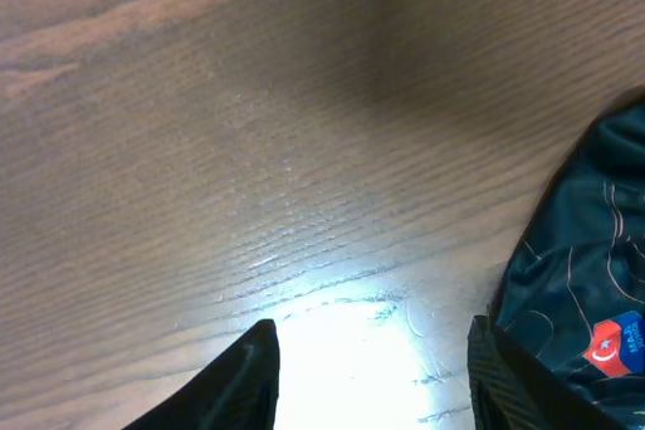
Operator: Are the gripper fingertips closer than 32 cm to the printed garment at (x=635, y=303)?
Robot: Yes.
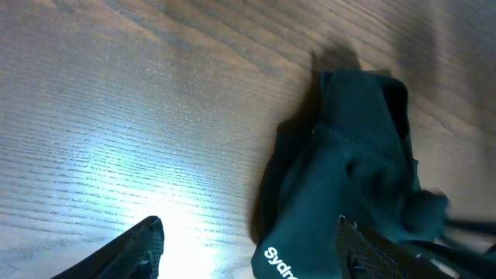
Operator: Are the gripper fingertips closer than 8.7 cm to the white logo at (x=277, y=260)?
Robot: No.
